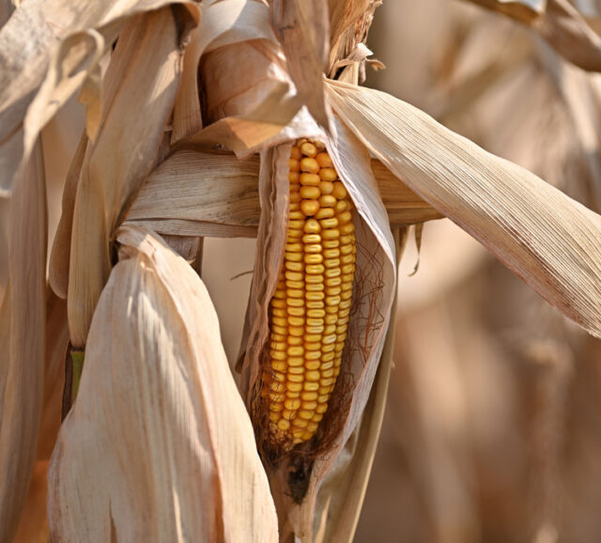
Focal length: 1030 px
[request] What's the grasp width for the split husk seen at (x=156, y=418)?
[reply] 0.097 meters.
[request] How far should the jaws open to grab the corn cob?
[reply] 0.044 meters.
[request] Report the longest visible dimension of the corn cob.
[reply] 0.177 meters.
